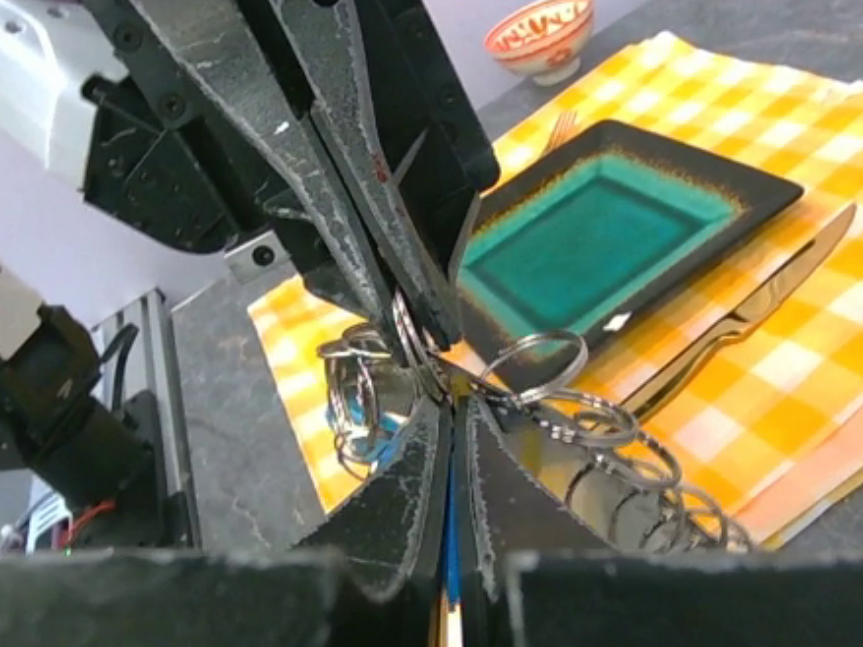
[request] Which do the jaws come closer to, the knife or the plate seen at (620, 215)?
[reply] The knife.
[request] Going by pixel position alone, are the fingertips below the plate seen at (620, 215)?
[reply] Yes.
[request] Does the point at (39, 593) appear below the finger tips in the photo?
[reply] Yes.
